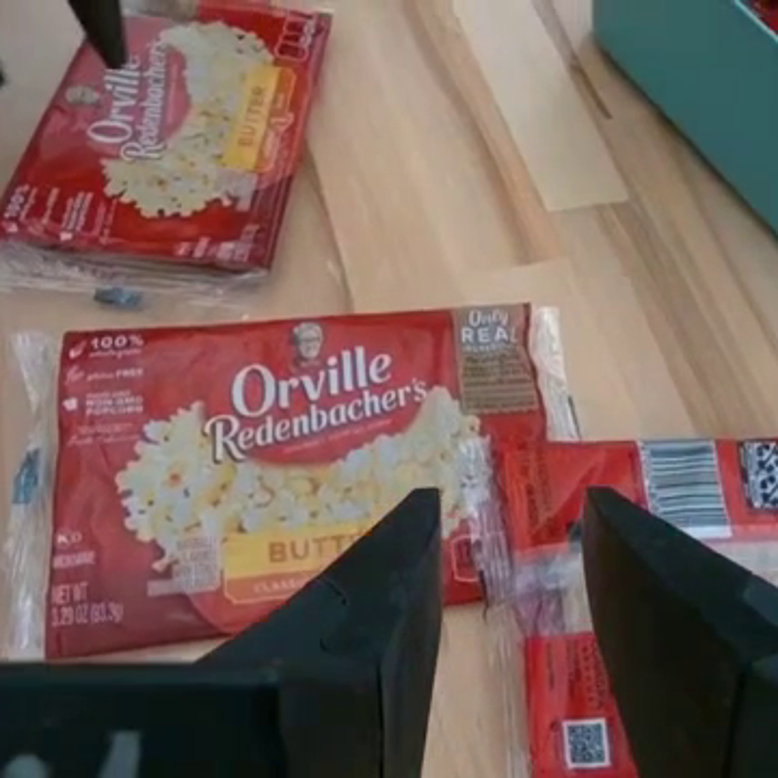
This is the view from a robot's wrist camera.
Is the straight-line separation between the packet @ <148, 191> and the gripper's fingertips at most 0.3m? Write 1 for yes and 0 for no.
Answer: 1
Hey, in this wrist-cam shot, is the popcorn bag @ <234, 441> down or up from the packet?
Answer: Down.
Imagine someone sliding the barcode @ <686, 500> over to the popcorn bag @ <234, 441>. Right or left, in the image?
Answer: Left.
Compared with the packet, is the barcode down or up in the picture?
Answer: Down.
Would the fingertips overshoot the level of the barcode were the gripper moved 0.2m forward along its axis? Write 1 for yes and 0 for no.
Answer: 1
